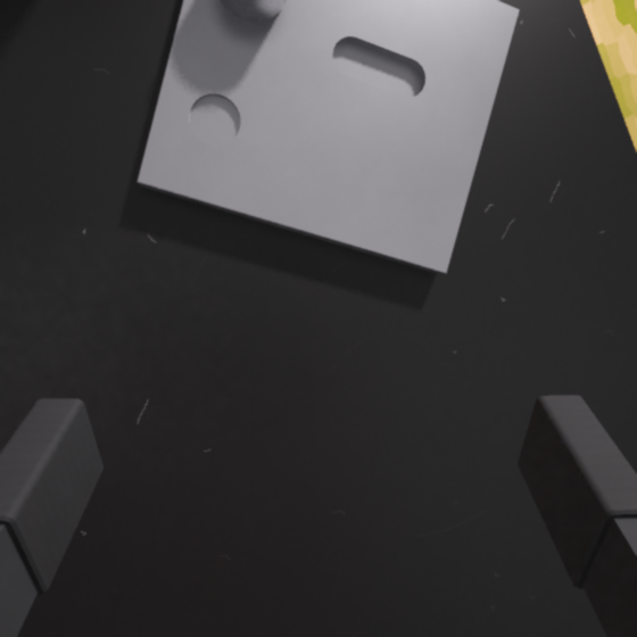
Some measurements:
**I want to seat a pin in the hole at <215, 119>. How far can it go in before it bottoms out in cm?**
0.3 centimeters

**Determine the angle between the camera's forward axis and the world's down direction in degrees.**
12°

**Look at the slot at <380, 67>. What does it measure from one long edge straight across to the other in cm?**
2.2 centimeters

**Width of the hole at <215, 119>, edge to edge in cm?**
2.7 centimeters

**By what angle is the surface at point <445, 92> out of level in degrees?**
0°

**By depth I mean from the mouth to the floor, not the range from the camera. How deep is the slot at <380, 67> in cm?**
0.6 centimeters

